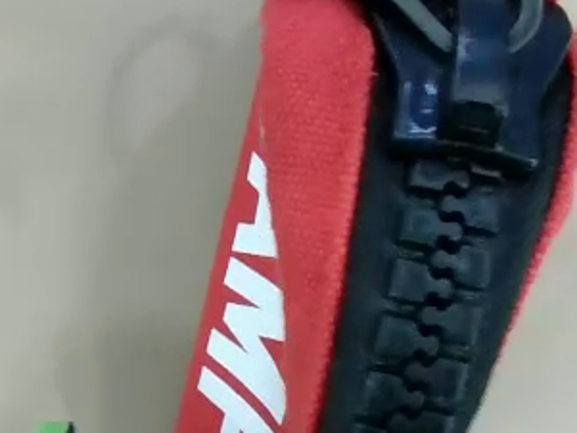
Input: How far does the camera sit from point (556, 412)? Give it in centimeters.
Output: It's roughly 21.2 centimeters from the lens.
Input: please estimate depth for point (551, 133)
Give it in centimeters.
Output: Its depth is about 10.2 centimeters.
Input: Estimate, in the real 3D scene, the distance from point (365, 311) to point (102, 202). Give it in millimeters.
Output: The distance is about 114 millimeters.
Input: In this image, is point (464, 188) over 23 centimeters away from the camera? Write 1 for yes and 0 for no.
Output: 0
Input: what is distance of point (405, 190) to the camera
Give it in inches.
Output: Close to 4.0 inches.
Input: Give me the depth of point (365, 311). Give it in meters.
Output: Around 0.104 meters.
